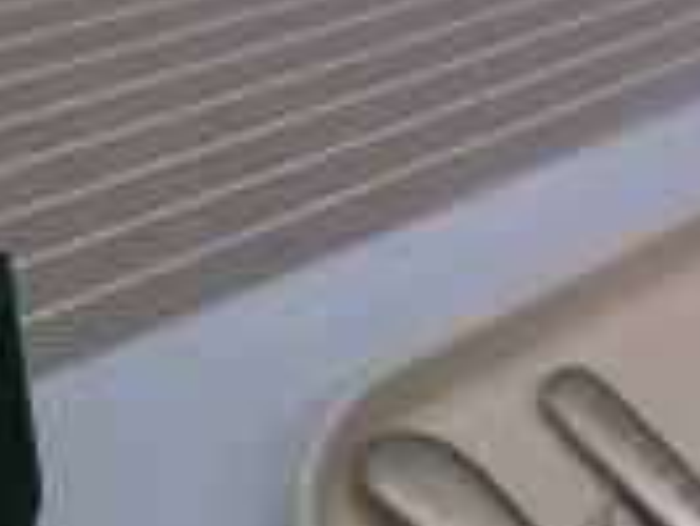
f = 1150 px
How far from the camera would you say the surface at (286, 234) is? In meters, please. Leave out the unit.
0.225
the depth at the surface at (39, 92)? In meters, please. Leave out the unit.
0.248
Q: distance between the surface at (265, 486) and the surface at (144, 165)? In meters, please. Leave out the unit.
0.080
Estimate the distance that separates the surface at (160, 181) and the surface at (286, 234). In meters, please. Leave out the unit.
0.028
